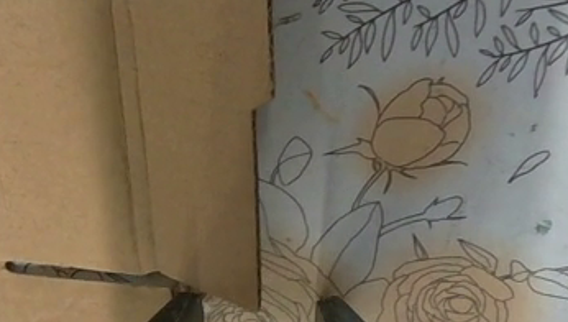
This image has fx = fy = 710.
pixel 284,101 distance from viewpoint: 13.6 centimeters
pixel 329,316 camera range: 12.9 centimeters
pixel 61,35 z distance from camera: 13.8 centimeters
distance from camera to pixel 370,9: 12.8 centimeters
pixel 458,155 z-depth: 13.5 centimeters
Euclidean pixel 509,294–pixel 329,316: 4.0 centimeters
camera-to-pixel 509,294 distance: 14.4 centimeters
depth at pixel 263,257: 14.8 centimeters
